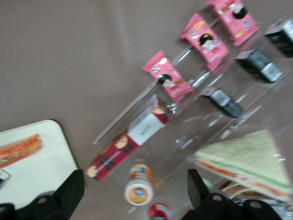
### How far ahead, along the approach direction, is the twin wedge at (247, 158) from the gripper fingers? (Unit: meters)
0.137 m.

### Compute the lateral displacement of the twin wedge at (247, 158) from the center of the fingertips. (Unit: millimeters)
Right by 176 mm.

